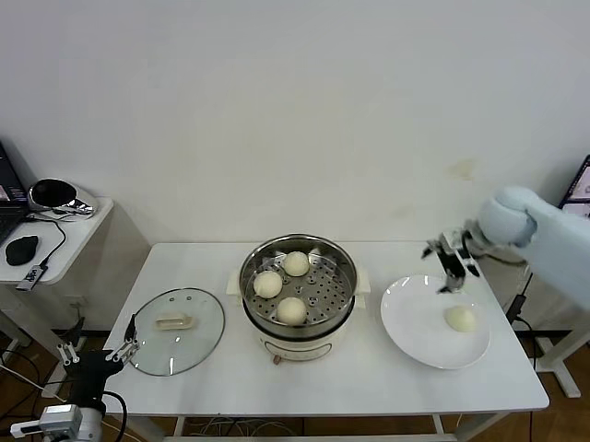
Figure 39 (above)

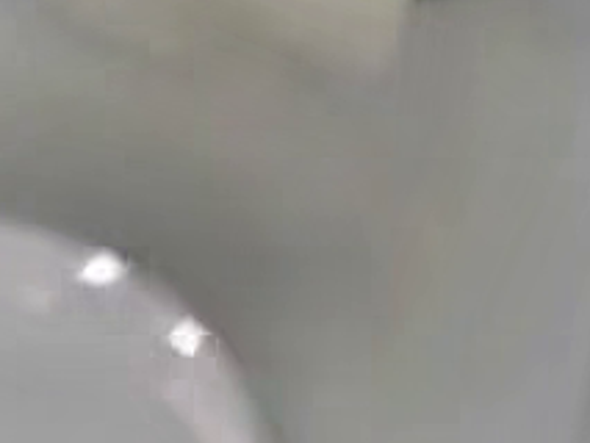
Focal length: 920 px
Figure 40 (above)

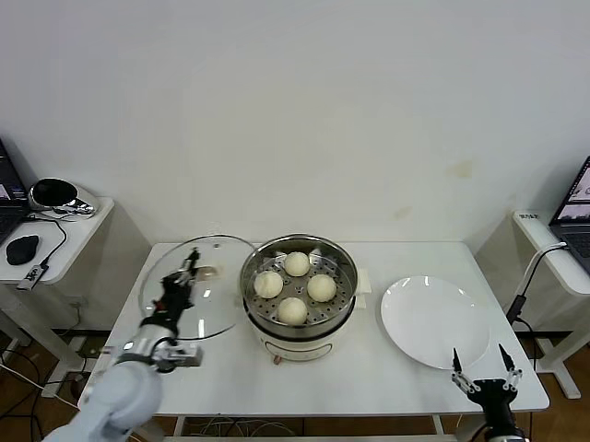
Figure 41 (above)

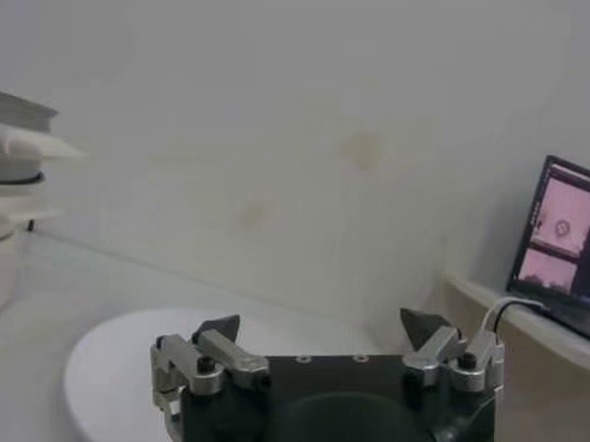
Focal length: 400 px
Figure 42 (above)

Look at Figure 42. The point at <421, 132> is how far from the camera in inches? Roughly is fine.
30in.
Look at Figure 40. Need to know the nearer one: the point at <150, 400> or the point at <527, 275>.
The point at <150, 400>.
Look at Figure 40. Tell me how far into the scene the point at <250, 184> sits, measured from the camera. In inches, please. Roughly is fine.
18in.
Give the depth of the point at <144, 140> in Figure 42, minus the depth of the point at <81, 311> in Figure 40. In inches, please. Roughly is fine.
12in.
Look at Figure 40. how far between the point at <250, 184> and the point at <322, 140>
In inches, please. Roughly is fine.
2in.
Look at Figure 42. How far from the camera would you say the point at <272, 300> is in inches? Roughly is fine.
30in.
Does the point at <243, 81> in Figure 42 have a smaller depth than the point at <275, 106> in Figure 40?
No.
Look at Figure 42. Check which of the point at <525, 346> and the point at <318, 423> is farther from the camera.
The point at <525, 346>.
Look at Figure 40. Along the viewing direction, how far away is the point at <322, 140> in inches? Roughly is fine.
19in.
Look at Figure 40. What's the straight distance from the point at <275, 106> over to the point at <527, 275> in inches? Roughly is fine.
7in.
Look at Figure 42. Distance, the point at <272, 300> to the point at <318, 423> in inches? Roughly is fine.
25in.
